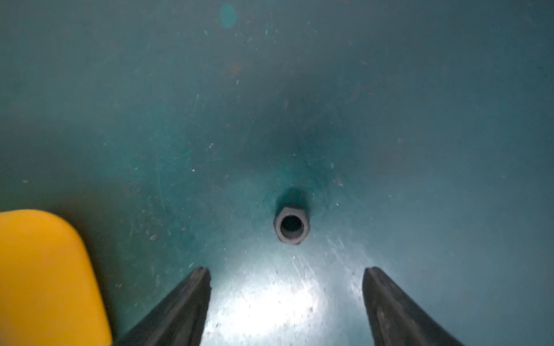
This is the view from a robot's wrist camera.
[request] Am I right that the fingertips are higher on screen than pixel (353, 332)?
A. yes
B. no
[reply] A.
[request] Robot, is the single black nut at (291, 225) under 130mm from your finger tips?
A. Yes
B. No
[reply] A.
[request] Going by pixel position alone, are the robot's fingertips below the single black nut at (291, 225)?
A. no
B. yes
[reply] B.
